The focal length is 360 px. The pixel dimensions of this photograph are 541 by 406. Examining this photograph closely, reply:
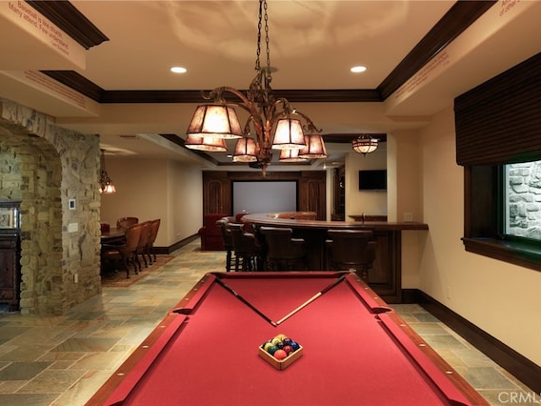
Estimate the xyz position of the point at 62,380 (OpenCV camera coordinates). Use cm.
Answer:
(-172, 147, 302)

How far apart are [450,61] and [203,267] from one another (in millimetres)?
6238

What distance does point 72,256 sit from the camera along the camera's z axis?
196 inches

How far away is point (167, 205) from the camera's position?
9569 mm

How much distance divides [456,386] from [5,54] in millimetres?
3287

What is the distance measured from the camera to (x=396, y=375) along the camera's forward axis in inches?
55.3

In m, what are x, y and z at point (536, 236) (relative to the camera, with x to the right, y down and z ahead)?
(2.35, 0.30, 3.11)

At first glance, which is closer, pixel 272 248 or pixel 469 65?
pixel 469 65

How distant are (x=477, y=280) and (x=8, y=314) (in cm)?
571

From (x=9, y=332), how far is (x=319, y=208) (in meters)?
11.0

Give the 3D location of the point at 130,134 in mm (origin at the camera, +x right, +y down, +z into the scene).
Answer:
(-2140, -1046, 5591)

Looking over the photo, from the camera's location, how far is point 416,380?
136 centimetres

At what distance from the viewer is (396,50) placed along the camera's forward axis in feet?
10.5

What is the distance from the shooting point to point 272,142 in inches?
97.6

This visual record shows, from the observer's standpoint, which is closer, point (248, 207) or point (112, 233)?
point (112, 233)

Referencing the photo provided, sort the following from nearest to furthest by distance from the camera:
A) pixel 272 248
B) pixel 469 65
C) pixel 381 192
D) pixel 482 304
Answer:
pixel 469 65, pixel 482 304, pixel 272 248, pixel 381 192

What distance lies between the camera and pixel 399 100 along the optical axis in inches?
154

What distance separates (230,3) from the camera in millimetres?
2414

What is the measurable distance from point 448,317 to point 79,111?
4898 millimetres

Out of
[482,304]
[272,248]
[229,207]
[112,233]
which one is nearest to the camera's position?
[482,304]

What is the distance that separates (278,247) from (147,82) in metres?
2.50

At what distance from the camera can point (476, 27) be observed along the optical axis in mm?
2391

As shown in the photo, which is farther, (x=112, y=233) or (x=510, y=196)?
(x=112, y=233)
